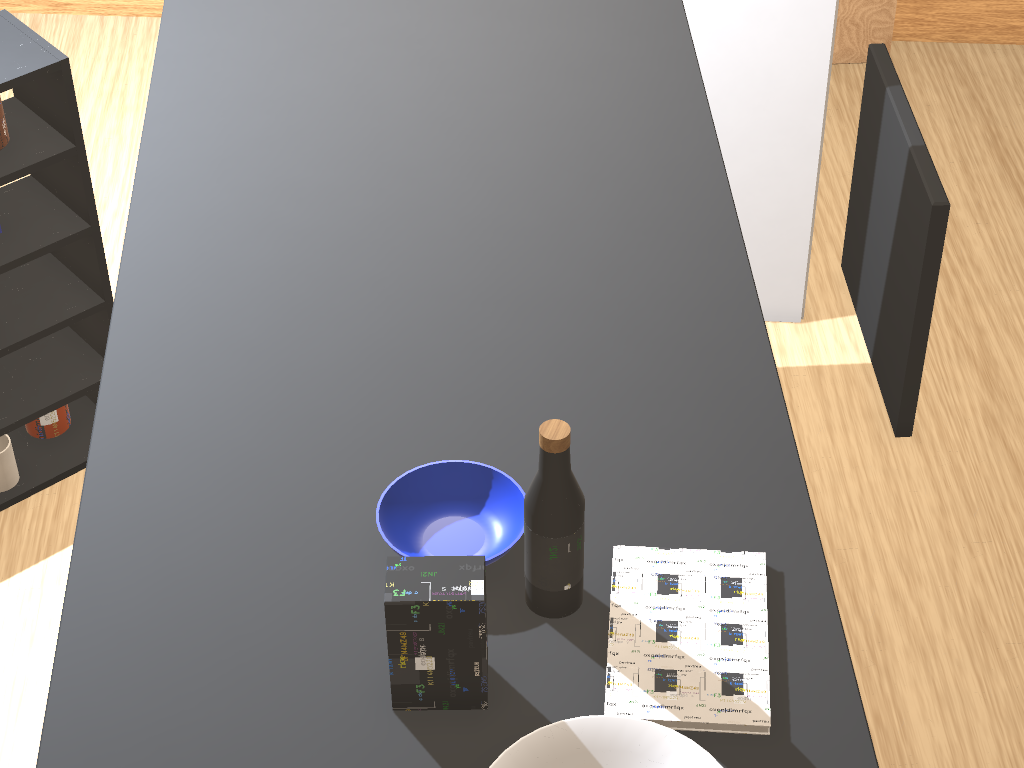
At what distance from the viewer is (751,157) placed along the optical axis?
11.491 ft

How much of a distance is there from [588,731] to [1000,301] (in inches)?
87.87

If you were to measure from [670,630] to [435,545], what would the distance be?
27.4cm

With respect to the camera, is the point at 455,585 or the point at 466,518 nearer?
the point at 455,585

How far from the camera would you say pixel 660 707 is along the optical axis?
6.010 feet

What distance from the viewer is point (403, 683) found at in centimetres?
182.3

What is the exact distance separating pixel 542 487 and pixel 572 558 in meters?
0.093

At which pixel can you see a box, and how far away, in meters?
[437,632], 1.777 meters

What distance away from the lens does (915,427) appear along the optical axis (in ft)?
11.496

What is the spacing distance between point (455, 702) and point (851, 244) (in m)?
2.142

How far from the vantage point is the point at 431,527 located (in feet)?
6.683

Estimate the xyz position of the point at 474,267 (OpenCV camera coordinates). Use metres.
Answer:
(-0.047, -0.147, 2.398)

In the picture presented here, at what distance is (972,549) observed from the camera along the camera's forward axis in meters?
3.262

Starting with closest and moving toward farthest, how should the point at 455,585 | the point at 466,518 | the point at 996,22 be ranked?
the point at 455,585 → the point at 466,518 → the point at 996,22

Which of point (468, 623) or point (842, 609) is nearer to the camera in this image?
point (468, 623)

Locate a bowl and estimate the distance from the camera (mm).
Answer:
(452,511), 2055 mm

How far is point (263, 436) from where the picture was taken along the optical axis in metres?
2.158

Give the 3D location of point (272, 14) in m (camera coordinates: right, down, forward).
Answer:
(-0.364, -0.562, 2.894)

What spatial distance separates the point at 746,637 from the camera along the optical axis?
189.9cm
